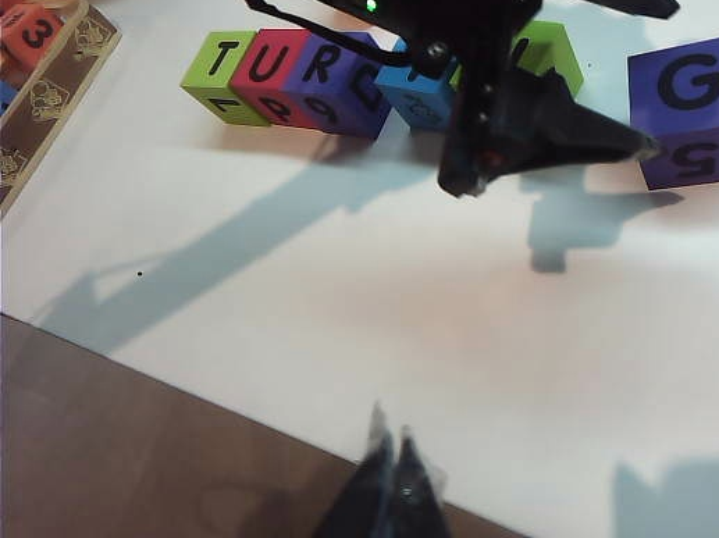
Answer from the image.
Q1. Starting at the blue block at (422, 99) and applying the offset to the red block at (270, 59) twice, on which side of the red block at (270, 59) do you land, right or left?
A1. Left

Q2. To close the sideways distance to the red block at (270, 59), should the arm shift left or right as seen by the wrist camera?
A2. Left

